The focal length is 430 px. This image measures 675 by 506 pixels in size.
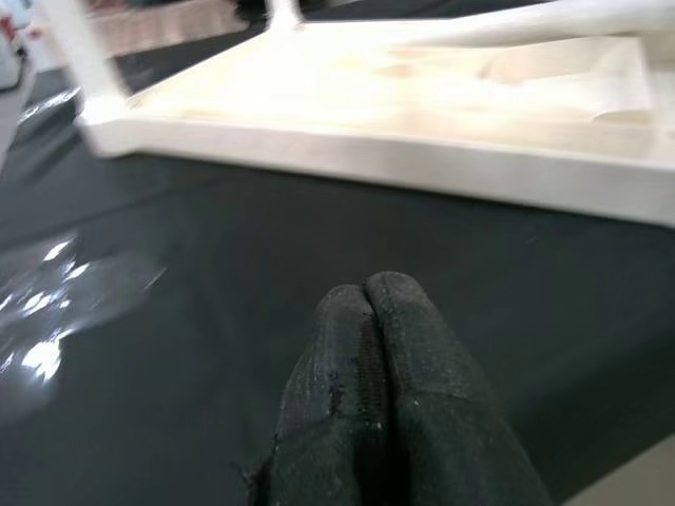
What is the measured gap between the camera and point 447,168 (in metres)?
0.266

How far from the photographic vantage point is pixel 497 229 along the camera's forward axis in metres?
0.255

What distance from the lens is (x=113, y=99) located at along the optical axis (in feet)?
1.248

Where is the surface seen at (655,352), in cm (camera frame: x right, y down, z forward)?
(13.8, 4.4, 19.0)

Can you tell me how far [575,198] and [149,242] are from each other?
27.0 centimetres

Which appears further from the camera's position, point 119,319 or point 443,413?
point 119,319

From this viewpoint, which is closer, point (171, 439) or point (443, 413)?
point (443, 413)

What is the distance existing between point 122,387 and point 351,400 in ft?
0.607

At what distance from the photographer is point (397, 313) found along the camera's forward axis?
2.96 inches

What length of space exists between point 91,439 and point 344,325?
0.172 metres

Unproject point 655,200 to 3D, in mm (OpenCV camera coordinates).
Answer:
(165, -27, 226)

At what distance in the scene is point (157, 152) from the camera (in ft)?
1.279

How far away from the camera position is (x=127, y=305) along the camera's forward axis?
252mm

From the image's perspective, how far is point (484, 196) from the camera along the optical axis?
0.265 m

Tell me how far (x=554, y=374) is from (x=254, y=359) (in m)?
0.136

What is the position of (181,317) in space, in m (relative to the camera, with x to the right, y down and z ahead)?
(-0.088, 0.036, 0.237)

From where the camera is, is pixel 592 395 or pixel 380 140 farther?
pixel 380 140

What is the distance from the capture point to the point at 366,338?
0.071m

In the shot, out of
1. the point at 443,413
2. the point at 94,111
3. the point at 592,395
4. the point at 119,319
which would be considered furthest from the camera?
the point at 94,111

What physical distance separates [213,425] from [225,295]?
80mm

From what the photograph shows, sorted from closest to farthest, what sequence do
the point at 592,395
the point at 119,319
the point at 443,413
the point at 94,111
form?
the point at 443,413 → the point at 592,395 → the point at 119,319 → the point at 94,111

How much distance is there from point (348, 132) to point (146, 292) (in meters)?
0.161

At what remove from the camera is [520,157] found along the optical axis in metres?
0.246
